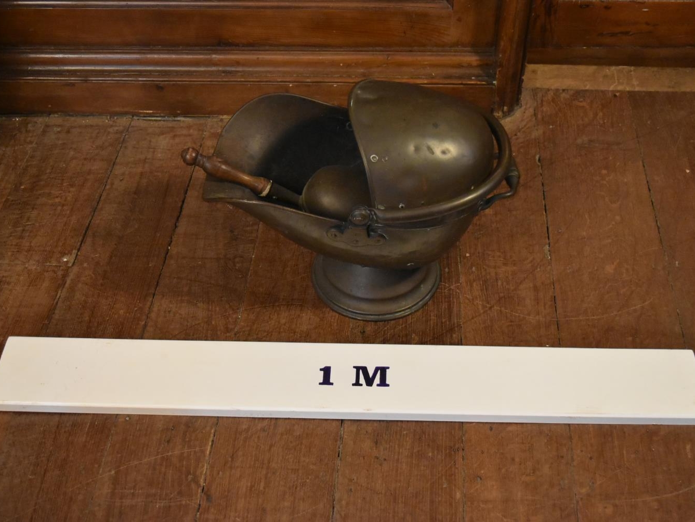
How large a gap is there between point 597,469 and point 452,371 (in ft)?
0.81

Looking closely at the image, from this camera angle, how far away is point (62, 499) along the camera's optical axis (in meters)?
1.06

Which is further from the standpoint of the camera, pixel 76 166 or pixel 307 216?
pixel 76 166

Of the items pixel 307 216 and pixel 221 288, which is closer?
pixel 307 216

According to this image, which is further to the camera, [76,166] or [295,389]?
[76,166]

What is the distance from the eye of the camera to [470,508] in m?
1.04

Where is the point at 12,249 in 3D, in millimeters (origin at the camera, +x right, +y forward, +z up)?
(-613, 1369, 22)

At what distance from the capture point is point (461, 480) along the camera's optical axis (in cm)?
106

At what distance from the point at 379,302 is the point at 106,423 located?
0.46m

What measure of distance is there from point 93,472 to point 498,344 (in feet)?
2.13

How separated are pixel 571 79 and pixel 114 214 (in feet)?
3.32

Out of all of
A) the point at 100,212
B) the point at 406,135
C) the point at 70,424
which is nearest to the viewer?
the point at 406,135

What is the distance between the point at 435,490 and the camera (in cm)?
106

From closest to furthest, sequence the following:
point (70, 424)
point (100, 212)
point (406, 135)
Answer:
point (406, 135) → point (70, 424) → point (100, 212)

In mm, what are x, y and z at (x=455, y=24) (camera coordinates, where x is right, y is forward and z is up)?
(212, 1465, 463)

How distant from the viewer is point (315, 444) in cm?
110

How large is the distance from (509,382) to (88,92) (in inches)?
41.8

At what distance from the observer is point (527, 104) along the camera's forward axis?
5.23 feet

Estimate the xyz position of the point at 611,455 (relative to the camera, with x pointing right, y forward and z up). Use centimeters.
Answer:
(38, 108, -28)

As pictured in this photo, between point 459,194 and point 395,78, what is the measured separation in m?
0.60

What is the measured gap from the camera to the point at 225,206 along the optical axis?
4.70 feet

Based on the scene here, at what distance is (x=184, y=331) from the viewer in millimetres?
1237

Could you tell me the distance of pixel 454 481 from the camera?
1.06m
